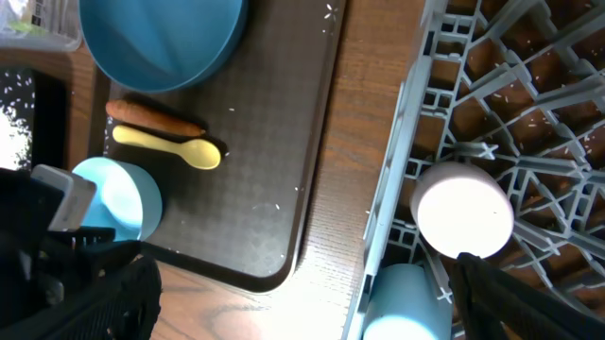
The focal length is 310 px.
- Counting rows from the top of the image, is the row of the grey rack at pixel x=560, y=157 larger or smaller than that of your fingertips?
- Smaller
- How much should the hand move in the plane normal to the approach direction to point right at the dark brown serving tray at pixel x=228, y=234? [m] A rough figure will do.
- 0.09 metres left, 0.15 metres down
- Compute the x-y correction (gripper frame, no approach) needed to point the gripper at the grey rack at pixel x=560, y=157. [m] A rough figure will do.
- 0.23 metres right, 0.03 metres down
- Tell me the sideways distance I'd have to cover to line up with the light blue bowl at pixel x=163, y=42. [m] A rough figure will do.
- 0.17 metres left
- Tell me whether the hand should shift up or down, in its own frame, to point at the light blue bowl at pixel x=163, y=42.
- Up
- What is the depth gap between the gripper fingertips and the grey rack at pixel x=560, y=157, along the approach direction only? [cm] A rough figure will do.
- Roughly 17 centimetres
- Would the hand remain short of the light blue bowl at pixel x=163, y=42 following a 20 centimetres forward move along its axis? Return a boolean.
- True
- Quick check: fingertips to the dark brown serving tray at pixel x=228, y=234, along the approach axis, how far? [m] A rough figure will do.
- Roughly 0.22 metres
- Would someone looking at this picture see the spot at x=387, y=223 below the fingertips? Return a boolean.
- False
